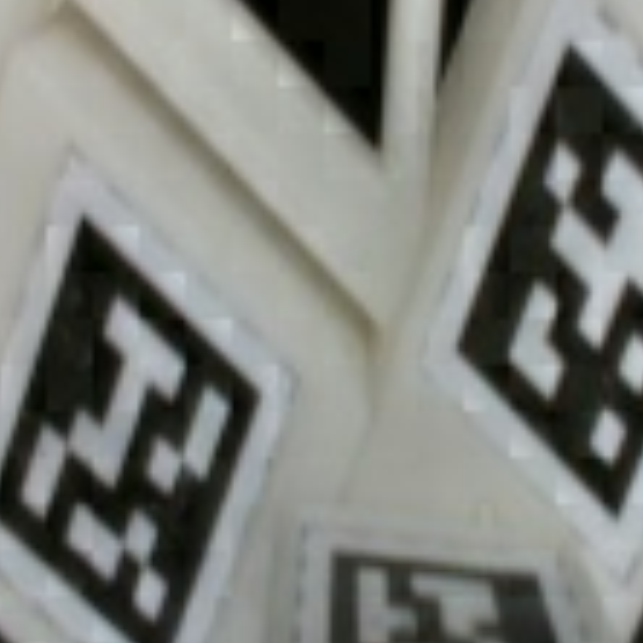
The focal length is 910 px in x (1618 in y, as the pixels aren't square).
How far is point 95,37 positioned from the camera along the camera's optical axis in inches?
3.74

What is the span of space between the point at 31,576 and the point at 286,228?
0.03 m

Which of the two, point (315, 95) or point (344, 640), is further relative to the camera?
point (315, 95)

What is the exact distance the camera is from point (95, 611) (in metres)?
0.09

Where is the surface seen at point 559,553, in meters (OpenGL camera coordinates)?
(0.024, -0.013, -0.089)

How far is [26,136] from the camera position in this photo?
0.287 feet

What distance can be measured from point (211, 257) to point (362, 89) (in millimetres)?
95

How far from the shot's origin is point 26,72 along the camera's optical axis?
87 millimetres

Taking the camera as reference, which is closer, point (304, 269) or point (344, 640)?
point (344, 640)

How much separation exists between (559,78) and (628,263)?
0.041ft

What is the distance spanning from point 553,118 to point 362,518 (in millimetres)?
29

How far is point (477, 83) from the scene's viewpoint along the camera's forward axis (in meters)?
0.09

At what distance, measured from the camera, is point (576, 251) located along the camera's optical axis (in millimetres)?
88

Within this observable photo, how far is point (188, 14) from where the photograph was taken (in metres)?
0.09

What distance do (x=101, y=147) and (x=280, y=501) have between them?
0.03 metres

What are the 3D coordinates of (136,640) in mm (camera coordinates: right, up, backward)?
(-19, -18, -95)

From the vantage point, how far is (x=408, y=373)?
9.0 centimetres

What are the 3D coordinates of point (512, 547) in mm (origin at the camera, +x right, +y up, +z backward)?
(19, -13, -89)

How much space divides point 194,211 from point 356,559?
0.03 m

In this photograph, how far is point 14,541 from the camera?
0.09 meters
